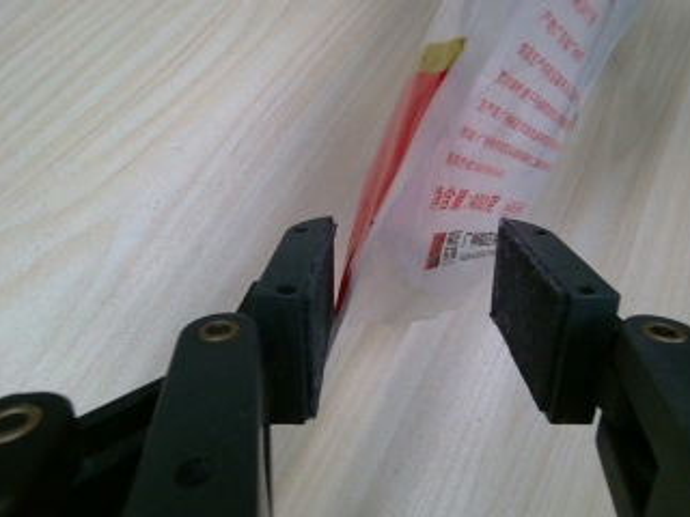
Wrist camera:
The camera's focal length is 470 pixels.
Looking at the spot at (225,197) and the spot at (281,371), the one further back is the spot at (225,197).
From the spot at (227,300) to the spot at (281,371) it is 10 cm.
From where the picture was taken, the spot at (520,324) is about 10 cm away.
